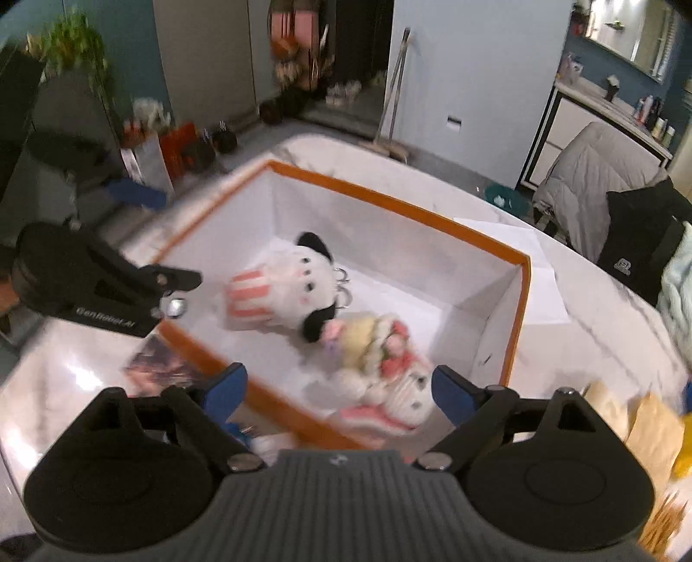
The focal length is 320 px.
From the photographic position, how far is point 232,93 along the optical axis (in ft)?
6.666

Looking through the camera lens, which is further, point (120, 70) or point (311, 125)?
point (311, 125)

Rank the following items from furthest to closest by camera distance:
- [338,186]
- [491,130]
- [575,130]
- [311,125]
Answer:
[311,125]
[491,130]
[575,130]
[338,186]

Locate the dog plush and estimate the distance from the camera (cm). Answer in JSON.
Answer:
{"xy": [299, 285], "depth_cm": 29.0}

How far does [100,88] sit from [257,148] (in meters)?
1.137

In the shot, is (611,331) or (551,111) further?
(551,111)

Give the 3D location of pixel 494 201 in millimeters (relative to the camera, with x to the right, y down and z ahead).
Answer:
(836, -492, 1580)

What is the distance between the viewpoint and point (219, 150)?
1850 mm

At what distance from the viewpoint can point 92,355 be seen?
29.9 cm

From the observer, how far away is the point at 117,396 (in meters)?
0.072

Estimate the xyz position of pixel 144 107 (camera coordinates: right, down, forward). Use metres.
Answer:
(-1.169, -1.093, 1.434)

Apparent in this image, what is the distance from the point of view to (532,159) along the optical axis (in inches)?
58.06

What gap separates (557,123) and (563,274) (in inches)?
56.15

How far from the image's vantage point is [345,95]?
2.462 m

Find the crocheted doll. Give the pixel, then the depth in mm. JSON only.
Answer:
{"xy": [376, 342], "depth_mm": 244}

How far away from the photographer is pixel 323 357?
0.312m

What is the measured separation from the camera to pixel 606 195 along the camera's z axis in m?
0.557

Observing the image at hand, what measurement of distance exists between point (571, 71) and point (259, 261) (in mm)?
2008

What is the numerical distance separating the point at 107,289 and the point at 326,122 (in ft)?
7.943
